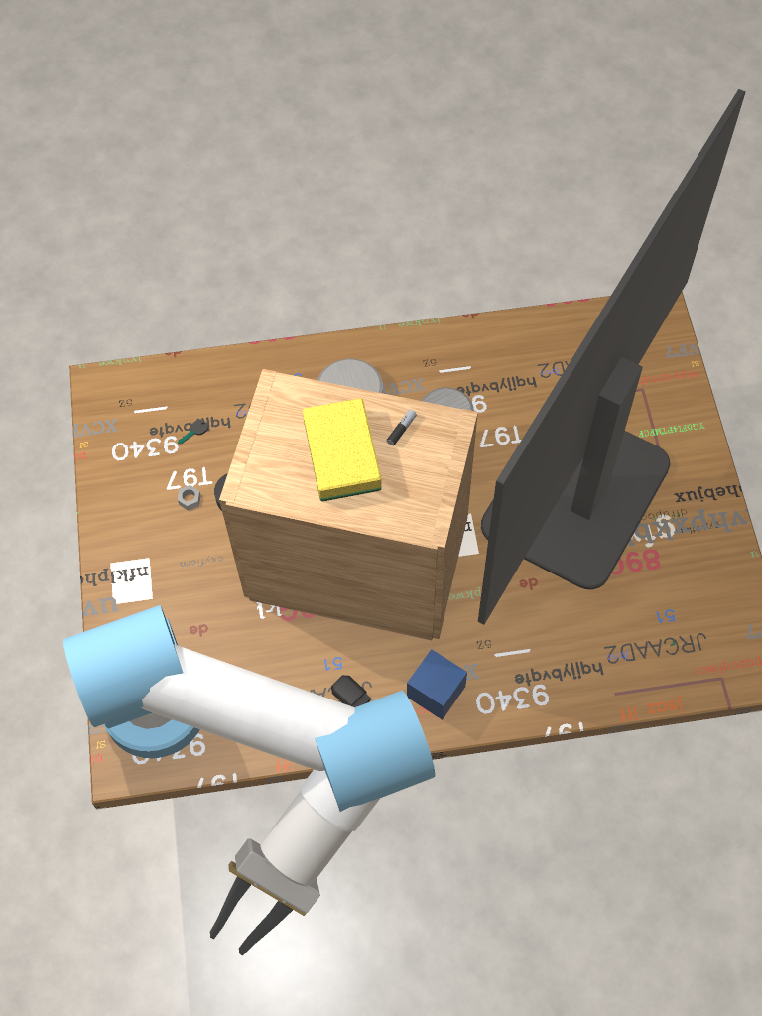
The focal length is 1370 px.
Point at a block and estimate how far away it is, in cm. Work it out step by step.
Pixel: (437, 684)
Endpoints: (422, 706), (451, 662)
Span in pixels = sqrt((451 - 422)^2 + (706 - 662)^2) = 53 px
Actual span ≈ 6.1 cm
Depth = focal length * actual span / span in pixels = 1370 * 6.1 / 53 = 157.7 cm
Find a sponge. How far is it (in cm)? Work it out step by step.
Pixel: (341, 449)
Endpoints: (310, 456), (372, 443)
Span in pixels = sqrt((372 - 310)^2 + (456 - 443)^2) = 63 px
Actual span ≈ 6.5 cm
Depth = focal length * actual span / span in pixels = 1370 * 6.5 / 63 = 141.3 cm
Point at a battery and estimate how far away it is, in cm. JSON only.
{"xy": [401, 427], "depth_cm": 145.0}
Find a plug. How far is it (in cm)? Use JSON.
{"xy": [349, 692], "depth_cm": 158.0}
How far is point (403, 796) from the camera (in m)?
2.149
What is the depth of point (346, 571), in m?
1.502
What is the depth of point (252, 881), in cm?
133.3
